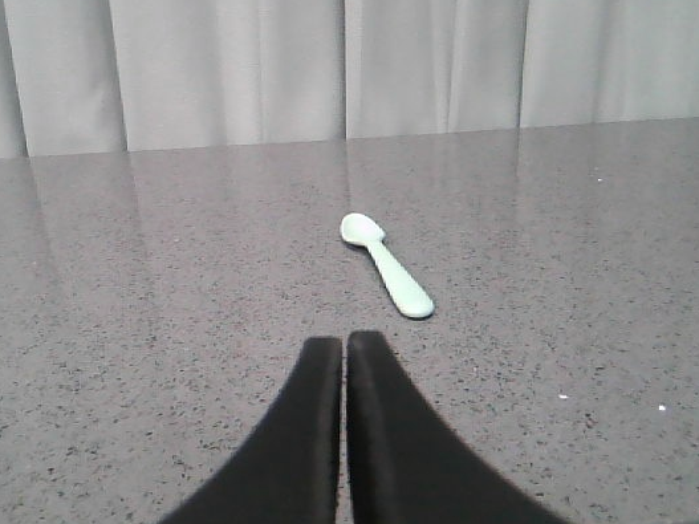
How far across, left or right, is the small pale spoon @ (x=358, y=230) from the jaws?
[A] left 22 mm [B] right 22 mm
[B] right 22 mm

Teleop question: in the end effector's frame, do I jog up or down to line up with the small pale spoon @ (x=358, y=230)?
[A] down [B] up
[A] down

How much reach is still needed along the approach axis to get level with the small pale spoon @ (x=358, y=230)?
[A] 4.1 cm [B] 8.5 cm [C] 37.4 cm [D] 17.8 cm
[C] 37.4 cm

